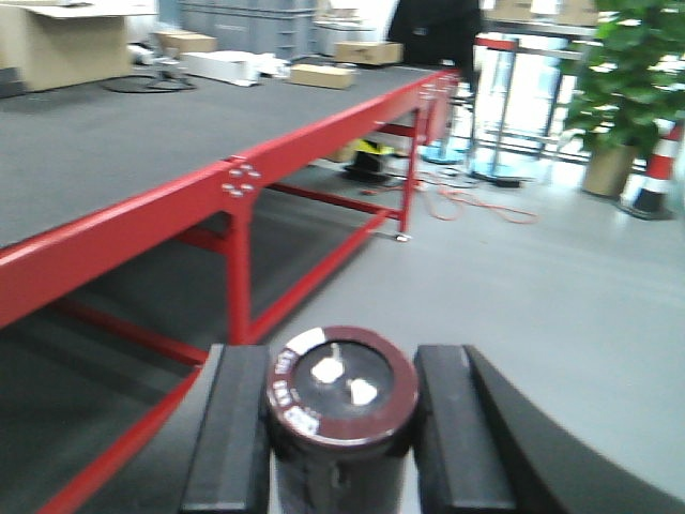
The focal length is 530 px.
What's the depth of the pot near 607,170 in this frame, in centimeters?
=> 296.7 cm
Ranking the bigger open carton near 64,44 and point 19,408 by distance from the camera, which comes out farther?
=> The bigger open carton near 64,44
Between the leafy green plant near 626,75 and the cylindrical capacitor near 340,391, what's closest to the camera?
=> The cylindrical capacitor
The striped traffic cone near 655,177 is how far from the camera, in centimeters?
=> 276.0 cm
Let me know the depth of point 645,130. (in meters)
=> 2.782 m
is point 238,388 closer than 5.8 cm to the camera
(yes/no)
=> No
